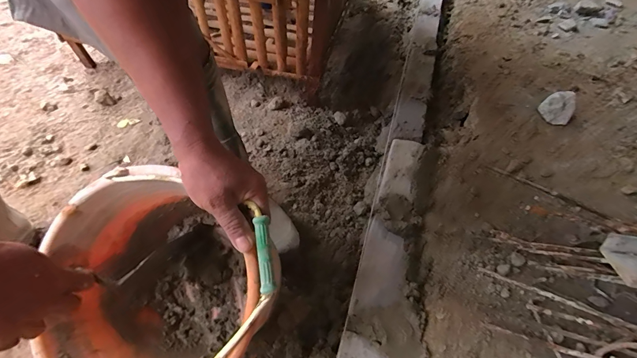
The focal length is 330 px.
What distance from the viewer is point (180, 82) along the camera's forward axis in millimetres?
331

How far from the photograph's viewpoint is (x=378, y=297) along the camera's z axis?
0.56m

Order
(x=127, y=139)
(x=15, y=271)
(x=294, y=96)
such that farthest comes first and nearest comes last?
(x=294, y=96) → (x=127, y=139) → (x=15, y=271)

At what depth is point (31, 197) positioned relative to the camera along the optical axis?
703mm

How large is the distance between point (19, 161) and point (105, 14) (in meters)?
0.67

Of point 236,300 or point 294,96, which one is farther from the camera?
point 294,96

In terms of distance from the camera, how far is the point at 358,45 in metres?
1.22

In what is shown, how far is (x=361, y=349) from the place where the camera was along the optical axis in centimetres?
51.8

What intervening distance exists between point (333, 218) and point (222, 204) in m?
0.42

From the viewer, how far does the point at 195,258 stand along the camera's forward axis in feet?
1.85

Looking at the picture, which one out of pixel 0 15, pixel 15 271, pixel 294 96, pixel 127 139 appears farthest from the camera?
pixel 0 15

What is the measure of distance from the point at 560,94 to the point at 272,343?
2.892ft

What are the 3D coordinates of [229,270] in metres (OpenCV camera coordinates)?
(-0.153, 0.157, 0.574)

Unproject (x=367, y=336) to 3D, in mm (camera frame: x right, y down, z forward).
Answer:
(77, 248, 526)

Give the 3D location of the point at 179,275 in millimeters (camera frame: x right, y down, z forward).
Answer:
(-248, 172, 598)

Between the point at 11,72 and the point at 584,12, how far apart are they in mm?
1823

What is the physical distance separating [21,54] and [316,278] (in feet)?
3.63

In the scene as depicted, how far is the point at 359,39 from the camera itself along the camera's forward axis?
124.3 cm

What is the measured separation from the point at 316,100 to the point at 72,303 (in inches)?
29.70

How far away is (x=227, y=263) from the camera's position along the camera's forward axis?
1.872 ft

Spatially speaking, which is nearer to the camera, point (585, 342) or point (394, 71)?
point (585, 342)

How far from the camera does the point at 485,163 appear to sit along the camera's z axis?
786mm

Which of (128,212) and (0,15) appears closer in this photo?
(128,212)
